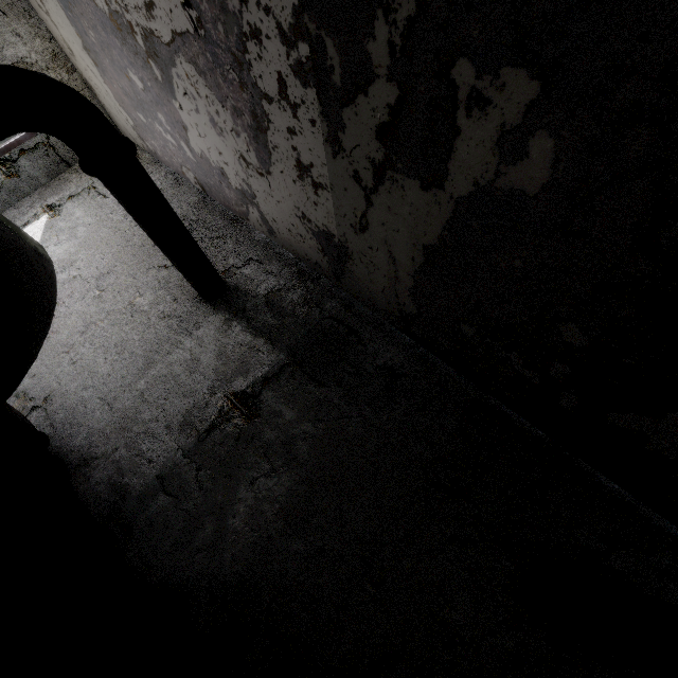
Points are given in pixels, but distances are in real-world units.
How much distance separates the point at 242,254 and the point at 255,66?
13.8ft

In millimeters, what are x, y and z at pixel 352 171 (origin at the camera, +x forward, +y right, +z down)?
(4047, 158, -2004)

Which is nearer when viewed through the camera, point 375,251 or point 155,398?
point 375,251

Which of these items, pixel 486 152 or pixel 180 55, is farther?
pixel 180 55

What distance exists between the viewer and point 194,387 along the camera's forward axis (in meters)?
6.44

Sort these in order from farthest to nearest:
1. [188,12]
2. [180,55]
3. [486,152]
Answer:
[180,55] → [188,12] → [486,152]

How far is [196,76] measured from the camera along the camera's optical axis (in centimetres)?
493

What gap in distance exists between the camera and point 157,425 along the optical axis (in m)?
6.19

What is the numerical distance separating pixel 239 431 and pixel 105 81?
28.1 ft

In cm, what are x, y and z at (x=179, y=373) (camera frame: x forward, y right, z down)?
(659, -310, 67)

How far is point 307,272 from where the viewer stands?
24.0 ft

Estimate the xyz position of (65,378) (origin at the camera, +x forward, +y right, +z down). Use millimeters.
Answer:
(6801, -5494, 797)

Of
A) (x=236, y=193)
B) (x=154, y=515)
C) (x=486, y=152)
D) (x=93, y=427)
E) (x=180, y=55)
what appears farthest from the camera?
(x=236, y=193)

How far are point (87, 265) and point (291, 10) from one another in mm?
7575

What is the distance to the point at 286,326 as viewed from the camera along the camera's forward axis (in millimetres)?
6789

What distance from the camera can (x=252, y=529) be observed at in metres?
5.32

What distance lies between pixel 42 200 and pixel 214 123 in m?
7.01

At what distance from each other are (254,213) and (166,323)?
2.99 meters

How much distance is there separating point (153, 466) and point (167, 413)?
3.02 feet

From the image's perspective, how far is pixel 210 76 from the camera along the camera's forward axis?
4684mm

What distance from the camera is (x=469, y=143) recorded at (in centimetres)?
277

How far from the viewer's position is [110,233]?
8414mm

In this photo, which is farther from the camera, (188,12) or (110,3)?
(110,3)
